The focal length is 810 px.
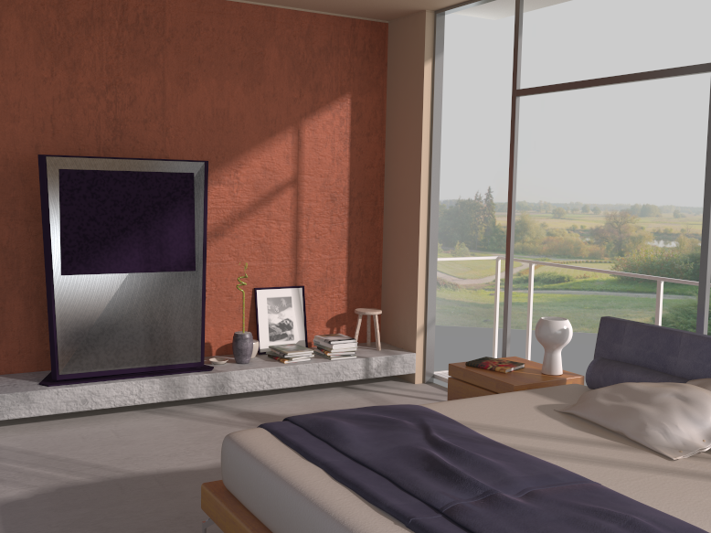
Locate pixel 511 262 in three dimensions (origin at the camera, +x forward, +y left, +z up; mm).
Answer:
(6111, -1173, 28)

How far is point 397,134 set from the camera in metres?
7.12

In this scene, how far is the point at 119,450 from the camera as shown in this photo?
5.10 m

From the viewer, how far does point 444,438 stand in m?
3.52

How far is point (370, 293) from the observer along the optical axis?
737cm

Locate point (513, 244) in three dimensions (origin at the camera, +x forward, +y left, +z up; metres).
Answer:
(6.10, -1.19, 0.17)

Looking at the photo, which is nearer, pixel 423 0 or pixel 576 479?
pixel 576 479

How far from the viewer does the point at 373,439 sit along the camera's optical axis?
3507 millimetres

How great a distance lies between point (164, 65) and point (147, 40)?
0.71 ft

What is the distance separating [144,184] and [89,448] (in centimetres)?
189

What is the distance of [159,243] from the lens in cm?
591

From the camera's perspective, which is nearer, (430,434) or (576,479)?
(576,479)

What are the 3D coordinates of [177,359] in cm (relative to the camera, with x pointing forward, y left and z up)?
(601, 132, -69)

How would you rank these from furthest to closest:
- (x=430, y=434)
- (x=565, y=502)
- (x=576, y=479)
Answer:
(x=430, y=434), (x=576, y=479), (x=565, y=502)

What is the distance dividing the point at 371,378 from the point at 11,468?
9.74 feet

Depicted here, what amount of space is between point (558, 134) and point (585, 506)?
836 inches

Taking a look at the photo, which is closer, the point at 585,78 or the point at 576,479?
the point at 576,479

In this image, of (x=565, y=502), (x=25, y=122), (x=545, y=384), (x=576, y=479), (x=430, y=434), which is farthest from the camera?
(x=25, y=122)

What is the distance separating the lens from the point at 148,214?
586cm

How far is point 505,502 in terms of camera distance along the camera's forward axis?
2.80 m

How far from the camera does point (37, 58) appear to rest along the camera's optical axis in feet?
18.9

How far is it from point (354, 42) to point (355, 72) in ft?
0.85

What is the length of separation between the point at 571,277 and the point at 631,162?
11.9ft
